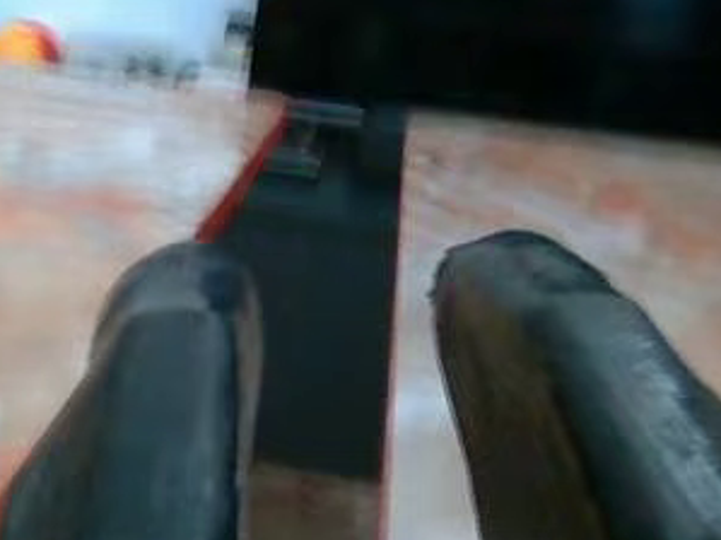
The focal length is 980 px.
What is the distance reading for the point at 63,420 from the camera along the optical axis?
6.9 centimetres

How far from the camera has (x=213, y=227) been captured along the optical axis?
522mm

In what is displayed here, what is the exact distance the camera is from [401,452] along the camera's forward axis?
0.329 m

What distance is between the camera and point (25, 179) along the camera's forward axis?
509mm

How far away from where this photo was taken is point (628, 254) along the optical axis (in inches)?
22.36

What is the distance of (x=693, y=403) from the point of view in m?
0.070

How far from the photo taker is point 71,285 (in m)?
0.381

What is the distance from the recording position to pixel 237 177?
0.580 m

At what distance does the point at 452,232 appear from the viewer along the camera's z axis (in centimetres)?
56.4
